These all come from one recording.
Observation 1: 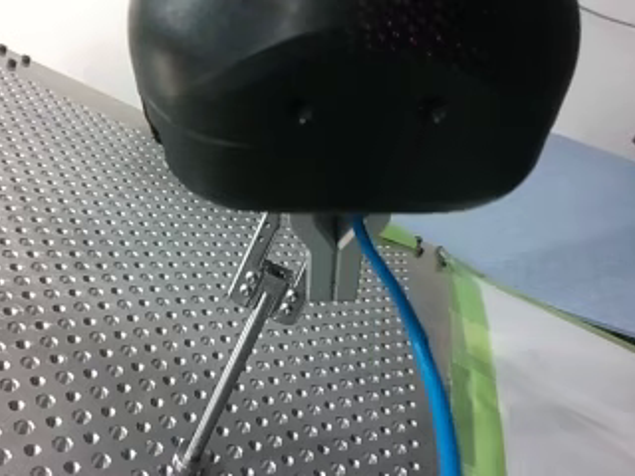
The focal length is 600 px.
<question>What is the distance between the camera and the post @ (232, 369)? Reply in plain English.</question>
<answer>Its depth is about 10.9 inches.</answer>
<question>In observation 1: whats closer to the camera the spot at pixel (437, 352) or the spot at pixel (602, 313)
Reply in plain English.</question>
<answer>The spot at pixel (437, 352), by the look of it.</answer>
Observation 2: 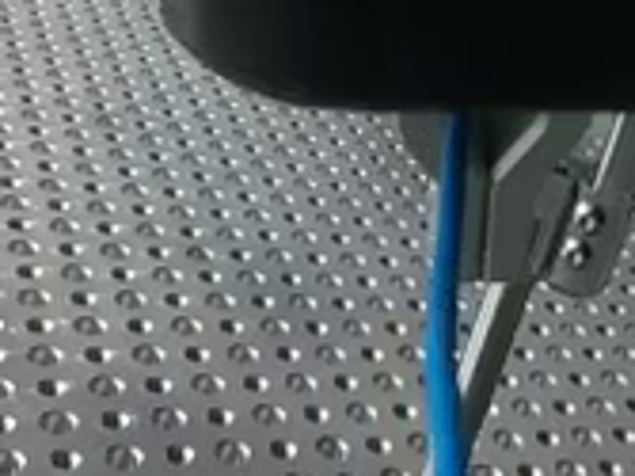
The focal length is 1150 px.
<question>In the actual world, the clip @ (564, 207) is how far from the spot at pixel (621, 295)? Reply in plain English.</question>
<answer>Straight line: 10.2 inches.</answer>
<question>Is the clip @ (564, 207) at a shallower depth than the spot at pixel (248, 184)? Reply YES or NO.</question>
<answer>YES</answer>
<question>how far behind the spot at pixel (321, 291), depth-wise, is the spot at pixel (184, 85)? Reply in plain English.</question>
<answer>About 5.1 inches further away.</answer>
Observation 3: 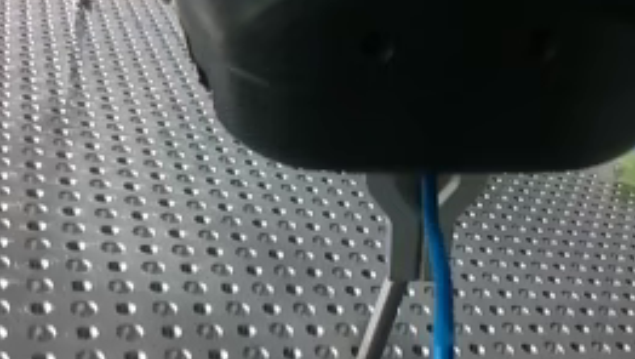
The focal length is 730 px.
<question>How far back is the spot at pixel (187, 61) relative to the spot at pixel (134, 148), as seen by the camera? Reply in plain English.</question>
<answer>I'd say 6.5 inches.</answer>
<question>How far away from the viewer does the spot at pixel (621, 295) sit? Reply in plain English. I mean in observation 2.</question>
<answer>The camera is 17.4 inches from the spot at pixel (621, 295).</answer>
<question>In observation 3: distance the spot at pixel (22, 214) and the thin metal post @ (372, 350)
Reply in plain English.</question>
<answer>Straight line: 6.4 inches.</answer>
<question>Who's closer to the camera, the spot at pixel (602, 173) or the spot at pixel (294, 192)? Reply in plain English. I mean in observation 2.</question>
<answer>The spot at pixel (602, 173) sits closer.</answer>
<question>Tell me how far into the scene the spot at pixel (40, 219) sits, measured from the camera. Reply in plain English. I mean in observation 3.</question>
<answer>I'd say 12.4 inches.</answer>
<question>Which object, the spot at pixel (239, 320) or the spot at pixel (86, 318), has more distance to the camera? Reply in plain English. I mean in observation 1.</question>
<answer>I think the spot at pixel (239, 320).</answer>
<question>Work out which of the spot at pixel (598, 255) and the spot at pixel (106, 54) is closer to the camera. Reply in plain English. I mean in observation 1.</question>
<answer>Closer: the spot at pixel (598, 255)</answer>
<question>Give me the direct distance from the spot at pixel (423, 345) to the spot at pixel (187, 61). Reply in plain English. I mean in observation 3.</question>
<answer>I get 13.4 inches.</answer>
